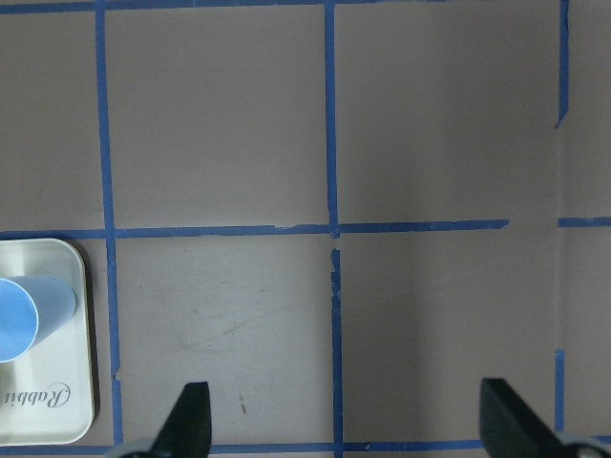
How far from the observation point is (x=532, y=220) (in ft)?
1.544

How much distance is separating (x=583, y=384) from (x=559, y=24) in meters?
0.385

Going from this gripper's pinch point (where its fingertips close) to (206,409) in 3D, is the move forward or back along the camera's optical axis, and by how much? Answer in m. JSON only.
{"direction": "back", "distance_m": 0.019}

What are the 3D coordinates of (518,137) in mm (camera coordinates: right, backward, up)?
(222, -466, 98)

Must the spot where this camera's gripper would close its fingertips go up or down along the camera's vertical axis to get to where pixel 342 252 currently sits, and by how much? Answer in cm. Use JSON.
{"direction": "up", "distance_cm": 3.4}

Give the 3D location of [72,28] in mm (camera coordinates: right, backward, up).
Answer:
(-248, -463, 213)

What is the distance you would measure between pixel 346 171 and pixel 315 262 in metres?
0.103

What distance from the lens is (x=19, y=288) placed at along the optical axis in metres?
0.393

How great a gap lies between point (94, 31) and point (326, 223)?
31.7 cm

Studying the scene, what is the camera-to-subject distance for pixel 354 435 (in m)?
0.484

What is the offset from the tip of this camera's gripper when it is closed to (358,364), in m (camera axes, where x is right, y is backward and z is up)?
(0.042, -0.320, -0.088)

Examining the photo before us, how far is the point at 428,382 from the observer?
481 mm

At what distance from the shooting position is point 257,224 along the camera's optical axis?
47.3 centimetres

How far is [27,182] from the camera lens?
0.472 metres

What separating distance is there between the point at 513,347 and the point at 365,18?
15.11 inches

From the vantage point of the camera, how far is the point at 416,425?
0.483m

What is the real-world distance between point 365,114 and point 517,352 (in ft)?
1.000

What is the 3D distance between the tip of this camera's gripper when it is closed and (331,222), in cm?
31.9

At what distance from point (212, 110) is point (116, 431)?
1.201 ft

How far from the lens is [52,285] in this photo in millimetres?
447

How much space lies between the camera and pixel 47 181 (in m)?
0.472

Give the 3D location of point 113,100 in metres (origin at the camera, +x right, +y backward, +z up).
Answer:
(-0.206, -0.467, 0.138)
